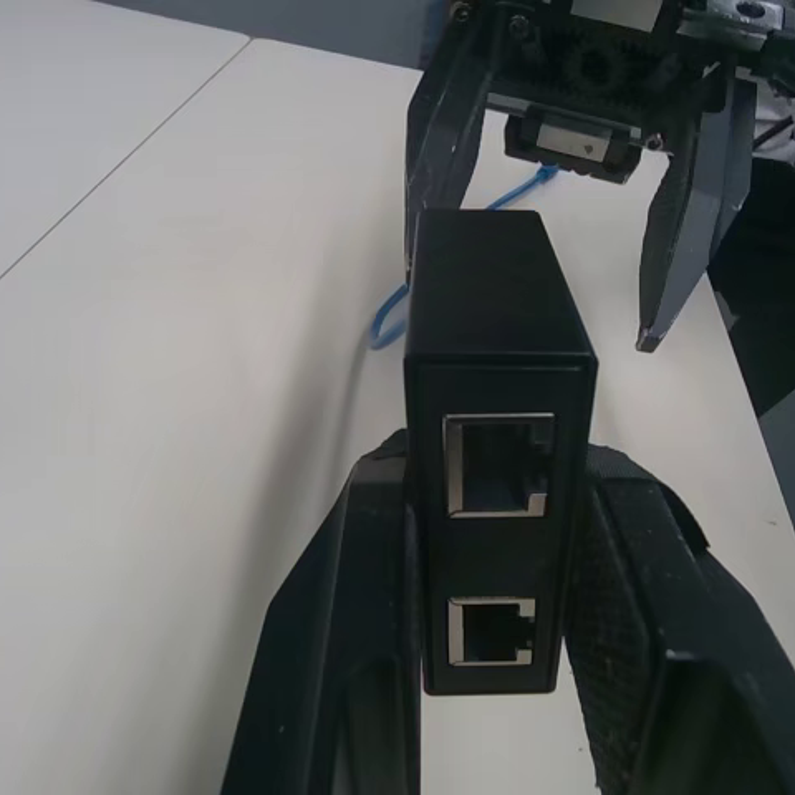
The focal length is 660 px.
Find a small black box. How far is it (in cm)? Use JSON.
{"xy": [501, 365], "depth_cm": 6.8}
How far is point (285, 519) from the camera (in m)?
0.236
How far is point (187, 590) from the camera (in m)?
0.211
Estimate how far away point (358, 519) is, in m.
0.072
